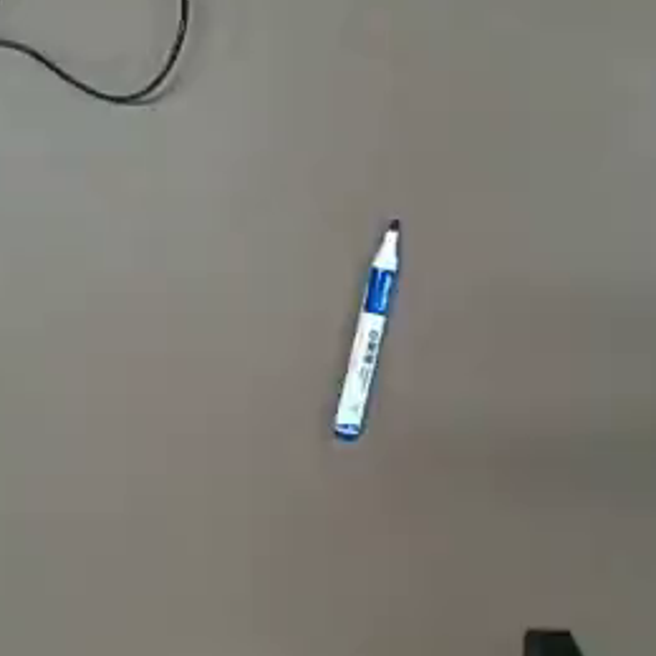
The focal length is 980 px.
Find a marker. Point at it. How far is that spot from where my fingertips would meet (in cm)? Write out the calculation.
Where the fingertips would meet: at (240, 644), depth ≈ 15.6 cm
Marker: at (367, 341), depth ≈ 59.4 cm
Ahead = object depth - fingertip depth = 59.4 - 15.6 = 43.8 cm
Right of the fingertips ≈ 5.4 cm
Down from the fingertips ≈ -4.2 cm
Distance = sqrt(ahead^2 + right^2 + down^2) = sqrt(43.8^2 + 5.4^2 + (-4.2)^2) = 44.3 cm
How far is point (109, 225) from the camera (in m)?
0.61
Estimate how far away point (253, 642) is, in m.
0.63
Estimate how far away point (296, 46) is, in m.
0.59
